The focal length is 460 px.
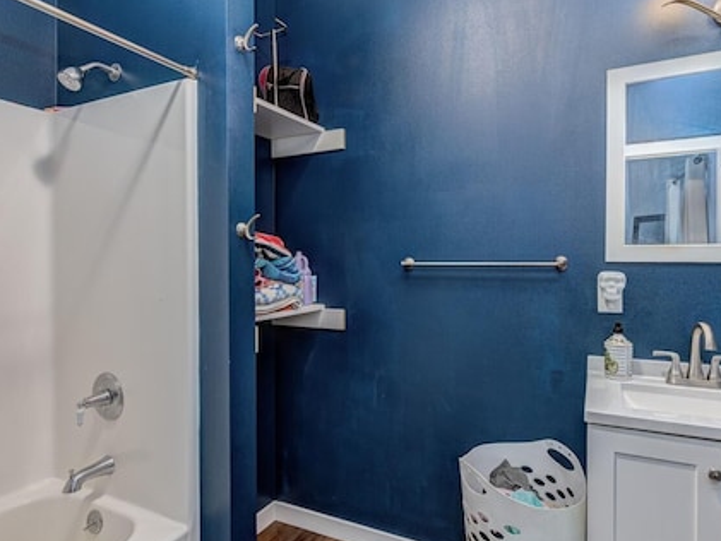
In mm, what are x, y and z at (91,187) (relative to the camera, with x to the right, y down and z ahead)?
(-917, -284, 1587)

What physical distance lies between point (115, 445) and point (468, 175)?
157 centimetres

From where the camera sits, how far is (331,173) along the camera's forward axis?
2.06 m

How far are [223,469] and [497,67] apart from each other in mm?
1678

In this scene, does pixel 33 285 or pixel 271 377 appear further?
pixel 271 377

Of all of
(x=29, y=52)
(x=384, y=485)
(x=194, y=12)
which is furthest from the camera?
(x=384, y=485)

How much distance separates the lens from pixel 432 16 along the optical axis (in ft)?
6.00

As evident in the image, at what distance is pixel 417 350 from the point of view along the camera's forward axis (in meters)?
1.89

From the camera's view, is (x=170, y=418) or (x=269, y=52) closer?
(x=170, y=418)

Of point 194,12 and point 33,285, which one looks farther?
point 33,285

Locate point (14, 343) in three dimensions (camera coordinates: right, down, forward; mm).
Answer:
(-1192, 252, 1613)

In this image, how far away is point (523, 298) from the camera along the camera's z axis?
5.56ft

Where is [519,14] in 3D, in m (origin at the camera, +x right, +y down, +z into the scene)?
(0.59, -0.95, 1.67)

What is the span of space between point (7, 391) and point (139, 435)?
0.53m

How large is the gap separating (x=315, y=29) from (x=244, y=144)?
102cm

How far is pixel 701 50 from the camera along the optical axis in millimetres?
1438

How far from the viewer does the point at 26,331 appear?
64.8 inches

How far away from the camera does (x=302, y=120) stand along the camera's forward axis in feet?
6.22

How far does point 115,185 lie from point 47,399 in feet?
2.76

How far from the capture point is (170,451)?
4.61 feet

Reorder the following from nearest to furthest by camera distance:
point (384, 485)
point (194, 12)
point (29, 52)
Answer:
point (194, 12) < point (29, 52) < point (384, 485)

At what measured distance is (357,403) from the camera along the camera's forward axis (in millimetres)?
2023

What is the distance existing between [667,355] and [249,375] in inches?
52.9
